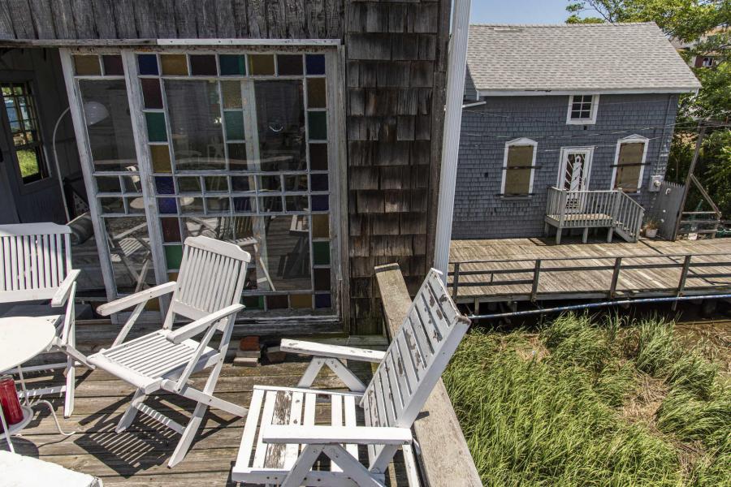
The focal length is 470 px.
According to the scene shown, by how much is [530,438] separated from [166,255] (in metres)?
2.84

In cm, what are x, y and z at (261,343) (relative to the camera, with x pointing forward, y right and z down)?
(314, -70, 68)

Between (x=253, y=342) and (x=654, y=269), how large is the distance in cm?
750

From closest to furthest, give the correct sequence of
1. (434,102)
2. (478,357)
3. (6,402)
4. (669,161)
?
(6,402), (434,102), (478,357), (669,161)

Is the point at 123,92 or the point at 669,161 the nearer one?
the point at 123,92

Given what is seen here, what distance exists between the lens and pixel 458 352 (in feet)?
15.3

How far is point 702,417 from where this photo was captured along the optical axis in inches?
169

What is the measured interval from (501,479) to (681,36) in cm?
1557

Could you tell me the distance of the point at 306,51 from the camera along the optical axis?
2.80 m

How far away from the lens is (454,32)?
2693mm

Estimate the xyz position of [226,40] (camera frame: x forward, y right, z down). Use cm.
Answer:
(269, -80, -118)

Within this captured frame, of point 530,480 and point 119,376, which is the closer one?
point 119,376

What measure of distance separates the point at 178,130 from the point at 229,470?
205 centimetres

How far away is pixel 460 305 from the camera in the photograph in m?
7.41

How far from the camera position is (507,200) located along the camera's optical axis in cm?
1026

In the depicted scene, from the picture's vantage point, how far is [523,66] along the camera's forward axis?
32.5 ft

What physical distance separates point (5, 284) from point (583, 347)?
17.6ft

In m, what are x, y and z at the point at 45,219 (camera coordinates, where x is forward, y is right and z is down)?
(5.19, -3.57, -0.27)

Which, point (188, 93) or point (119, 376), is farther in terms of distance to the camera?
point (188, 93)

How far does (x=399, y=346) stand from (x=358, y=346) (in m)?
1.19

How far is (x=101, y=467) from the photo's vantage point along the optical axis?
2189 millimetres

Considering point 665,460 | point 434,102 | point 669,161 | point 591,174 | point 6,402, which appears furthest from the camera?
point 669,161

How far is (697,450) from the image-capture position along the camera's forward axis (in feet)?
13.2
